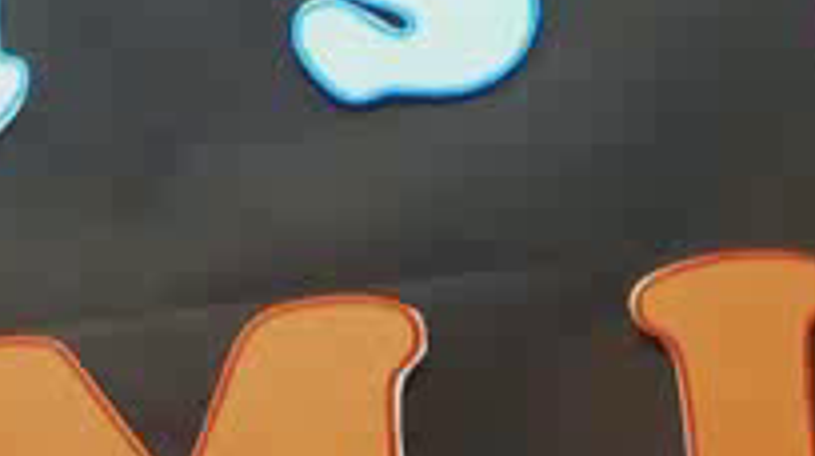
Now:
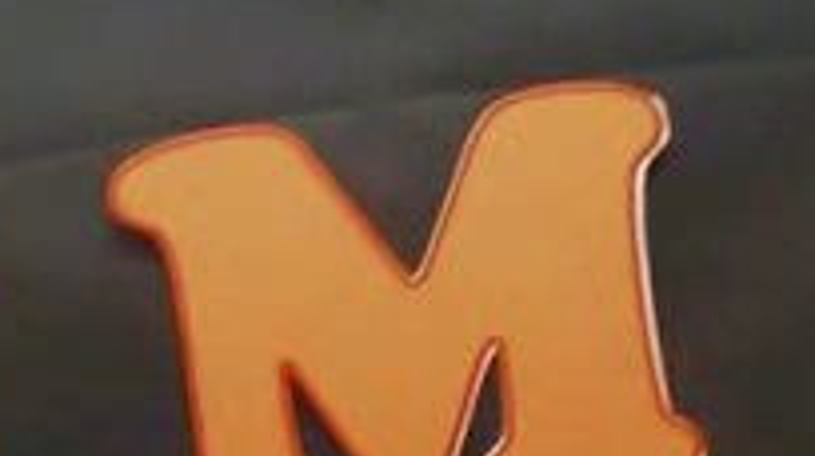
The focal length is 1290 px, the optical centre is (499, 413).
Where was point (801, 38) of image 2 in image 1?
[562, 242]
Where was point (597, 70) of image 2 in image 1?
[358, 280]
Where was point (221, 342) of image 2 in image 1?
out of view
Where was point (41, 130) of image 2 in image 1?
out of view
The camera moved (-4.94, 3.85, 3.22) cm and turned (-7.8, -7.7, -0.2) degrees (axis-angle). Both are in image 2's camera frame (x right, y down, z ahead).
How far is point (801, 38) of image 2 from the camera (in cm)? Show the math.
In image 1: (562, 242)
Lens distortion: too large to triangulate
Depth ≈ 88.7 cm
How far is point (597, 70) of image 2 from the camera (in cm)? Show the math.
In image 1: (358, 280)
Lens distortion: too large to triangulate
Depth ≈ 87.2 cm
